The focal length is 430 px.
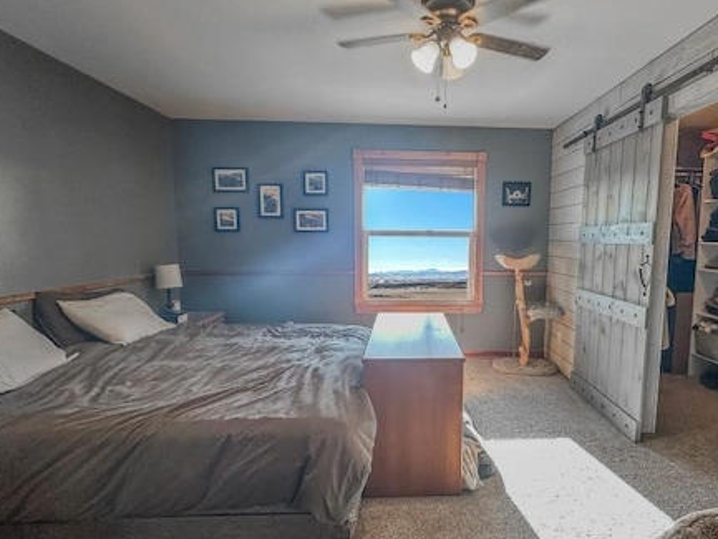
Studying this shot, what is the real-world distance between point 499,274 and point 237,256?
281 cm

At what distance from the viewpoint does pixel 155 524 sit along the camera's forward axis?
1888 millimetres

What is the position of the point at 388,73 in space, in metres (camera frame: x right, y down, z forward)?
(0.24, -1.39, 3.14)

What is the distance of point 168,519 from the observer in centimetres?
188

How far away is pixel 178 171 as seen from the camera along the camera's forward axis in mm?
4839

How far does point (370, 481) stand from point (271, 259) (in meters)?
3.02

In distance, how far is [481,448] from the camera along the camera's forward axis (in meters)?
2.40

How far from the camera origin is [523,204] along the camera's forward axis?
4.47 meters

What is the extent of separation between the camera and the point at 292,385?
2.23 meters

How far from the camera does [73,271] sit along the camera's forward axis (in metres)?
3.47

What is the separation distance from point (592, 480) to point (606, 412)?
0.92 meters

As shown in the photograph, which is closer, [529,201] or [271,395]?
[271,395]

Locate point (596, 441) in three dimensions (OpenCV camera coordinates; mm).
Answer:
(1560, 1135, 2585)

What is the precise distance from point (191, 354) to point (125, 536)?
1.17 m

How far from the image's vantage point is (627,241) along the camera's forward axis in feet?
9.06

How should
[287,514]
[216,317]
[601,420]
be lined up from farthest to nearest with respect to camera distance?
[216,317]
[601,420]
[287,514]

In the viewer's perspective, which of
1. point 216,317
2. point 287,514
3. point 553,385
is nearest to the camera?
point 287,514

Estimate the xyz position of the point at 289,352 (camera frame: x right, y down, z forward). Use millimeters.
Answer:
(-423, 542, 2881)

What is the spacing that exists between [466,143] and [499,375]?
7.94ft

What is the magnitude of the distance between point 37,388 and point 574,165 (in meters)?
4.13

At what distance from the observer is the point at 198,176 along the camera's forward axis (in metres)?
4.83

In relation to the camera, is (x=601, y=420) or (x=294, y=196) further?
(x=294, y=196)

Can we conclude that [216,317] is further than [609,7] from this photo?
Yes
